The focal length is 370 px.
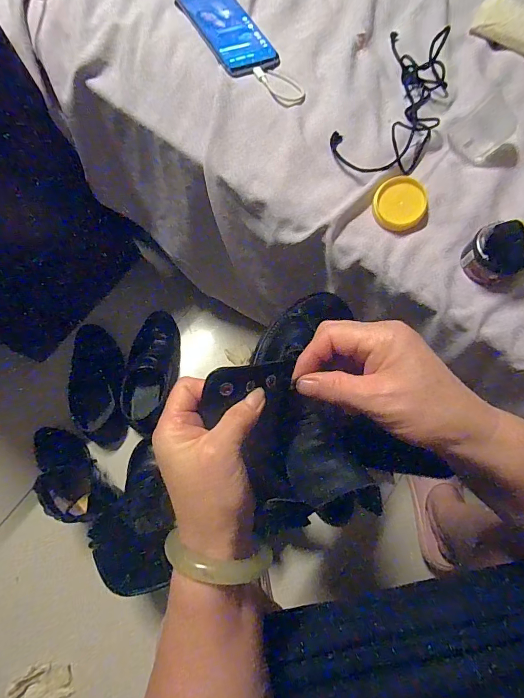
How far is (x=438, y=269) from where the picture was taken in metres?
0.389

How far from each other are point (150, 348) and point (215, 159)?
497 mm

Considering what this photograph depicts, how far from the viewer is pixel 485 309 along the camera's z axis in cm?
38.0

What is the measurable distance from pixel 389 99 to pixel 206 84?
0.221 m

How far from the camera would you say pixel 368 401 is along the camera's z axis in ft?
0.725

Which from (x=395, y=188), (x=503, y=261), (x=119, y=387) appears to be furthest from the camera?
(x=119, y=387)

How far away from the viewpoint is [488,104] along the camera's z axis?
0.397 meters

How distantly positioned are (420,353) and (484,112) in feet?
1.156

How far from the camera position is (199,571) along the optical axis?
0.234m

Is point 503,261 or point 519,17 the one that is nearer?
point 503,261

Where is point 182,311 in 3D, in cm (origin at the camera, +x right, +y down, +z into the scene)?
(-18.9, -8.8, 86.8)

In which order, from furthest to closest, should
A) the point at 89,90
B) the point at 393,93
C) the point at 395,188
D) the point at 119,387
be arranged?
the point at 119,387 → the point at 89,90 → the point at 393,93 → the point at 395,188

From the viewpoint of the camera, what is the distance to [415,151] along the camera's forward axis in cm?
40.8

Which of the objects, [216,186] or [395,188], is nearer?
[395,188]

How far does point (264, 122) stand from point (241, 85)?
5.7 cm

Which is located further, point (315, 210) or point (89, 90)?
point (89, 90)

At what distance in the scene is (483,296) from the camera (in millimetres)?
380

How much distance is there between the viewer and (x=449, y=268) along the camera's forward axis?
1.273 ft

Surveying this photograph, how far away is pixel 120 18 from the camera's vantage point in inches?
17.97

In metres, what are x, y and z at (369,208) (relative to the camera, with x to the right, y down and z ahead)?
(0.121, -0.157, 0.409)

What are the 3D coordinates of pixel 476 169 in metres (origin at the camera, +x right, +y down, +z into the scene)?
(0.238, -0.199, 0.406)

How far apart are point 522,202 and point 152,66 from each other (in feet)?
1.521

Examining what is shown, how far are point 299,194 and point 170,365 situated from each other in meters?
0.547
